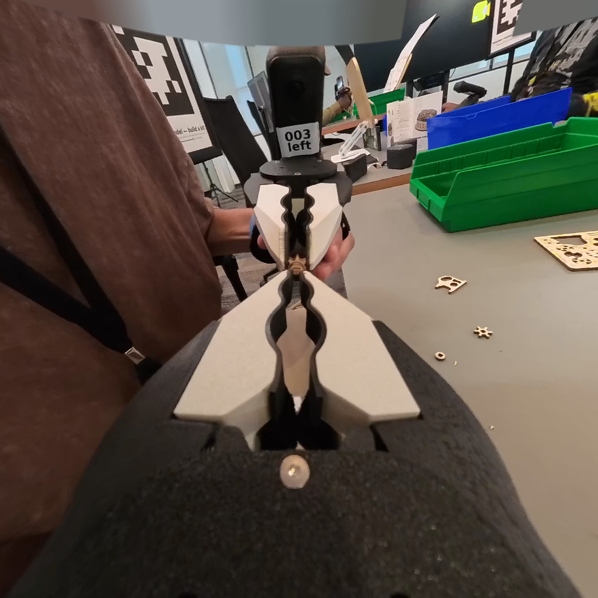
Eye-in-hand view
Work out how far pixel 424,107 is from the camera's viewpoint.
0.912 metres
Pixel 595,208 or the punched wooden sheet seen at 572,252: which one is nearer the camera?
the punched wooden sheet seen at 572,252
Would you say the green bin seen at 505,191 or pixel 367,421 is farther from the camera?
the green bin seen at 505,191
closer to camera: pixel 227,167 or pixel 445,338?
pixel 445,338
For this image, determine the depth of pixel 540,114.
0.704 metres
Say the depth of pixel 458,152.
0.531 metres
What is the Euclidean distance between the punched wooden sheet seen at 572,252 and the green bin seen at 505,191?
0.129 metres
